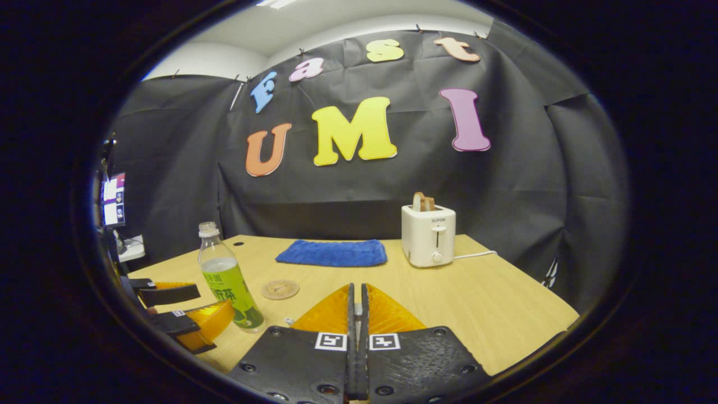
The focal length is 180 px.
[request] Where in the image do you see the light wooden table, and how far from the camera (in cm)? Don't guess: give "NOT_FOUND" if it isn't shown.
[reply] column 449, row 292, 31 cm
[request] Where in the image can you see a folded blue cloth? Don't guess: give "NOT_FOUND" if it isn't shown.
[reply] column 332, row 253
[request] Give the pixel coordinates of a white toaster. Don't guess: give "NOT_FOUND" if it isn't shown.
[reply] column 429, row 234
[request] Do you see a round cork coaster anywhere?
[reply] Yes.
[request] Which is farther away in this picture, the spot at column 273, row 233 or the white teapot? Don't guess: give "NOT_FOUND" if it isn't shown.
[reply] NOT_FOUND
